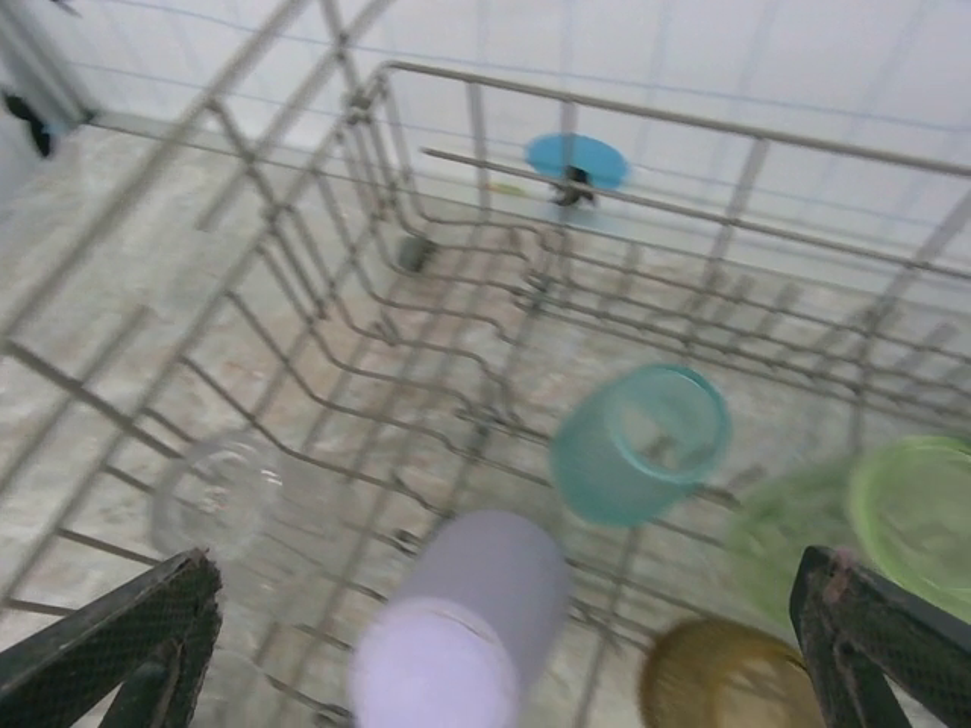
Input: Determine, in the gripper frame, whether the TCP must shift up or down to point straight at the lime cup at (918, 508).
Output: down
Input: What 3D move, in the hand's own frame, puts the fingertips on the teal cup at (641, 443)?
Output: 6.0 cm right, 6.9 cm down, 14.5 cm forward
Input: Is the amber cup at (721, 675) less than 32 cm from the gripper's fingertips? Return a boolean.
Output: true
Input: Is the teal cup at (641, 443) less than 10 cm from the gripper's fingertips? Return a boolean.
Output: false
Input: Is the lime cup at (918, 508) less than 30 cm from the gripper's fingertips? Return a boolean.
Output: true
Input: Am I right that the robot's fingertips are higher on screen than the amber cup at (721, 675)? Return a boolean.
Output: true
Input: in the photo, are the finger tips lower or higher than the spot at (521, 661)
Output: higher
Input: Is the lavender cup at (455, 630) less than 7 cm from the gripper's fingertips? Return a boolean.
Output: false
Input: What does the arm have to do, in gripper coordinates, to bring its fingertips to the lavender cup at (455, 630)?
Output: 1.5 cm left, 9.6 cm down, 7.1 cm forward
